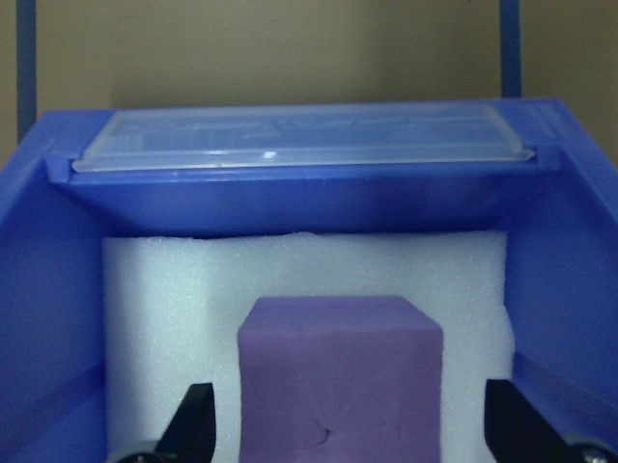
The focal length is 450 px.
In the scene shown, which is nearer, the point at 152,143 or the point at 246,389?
the point at 246,389

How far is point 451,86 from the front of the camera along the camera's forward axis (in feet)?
0.711

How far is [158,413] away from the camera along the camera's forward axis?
0.187 metres

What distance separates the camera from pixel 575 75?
21.7cm

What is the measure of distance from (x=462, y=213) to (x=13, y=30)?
229mm

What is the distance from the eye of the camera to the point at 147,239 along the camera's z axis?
0.187 m

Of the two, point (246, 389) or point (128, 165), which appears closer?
point (246, 389)

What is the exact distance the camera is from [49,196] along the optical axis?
0.154 m

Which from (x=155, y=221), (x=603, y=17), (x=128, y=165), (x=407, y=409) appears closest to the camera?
(x=407, y=409)

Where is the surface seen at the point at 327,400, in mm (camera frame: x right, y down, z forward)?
(4, 48, 126)

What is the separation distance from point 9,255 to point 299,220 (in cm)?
10.0

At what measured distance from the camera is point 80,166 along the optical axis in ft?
0.501

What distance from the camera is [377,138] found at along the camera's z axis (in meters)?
0.158

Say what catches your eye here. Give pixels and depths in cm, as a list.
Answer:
- purple block (341, 371): 12.6 cm

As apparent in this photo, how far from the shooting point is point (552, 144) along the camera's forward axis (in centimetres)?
15.1

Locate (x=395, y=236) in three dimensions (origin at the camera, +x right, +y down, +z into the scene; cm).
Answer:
(3.5, 0.2, 18.9)

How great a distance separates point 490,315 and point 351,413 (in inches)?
3.52

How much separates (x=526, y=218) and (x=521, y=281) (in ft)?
0.084
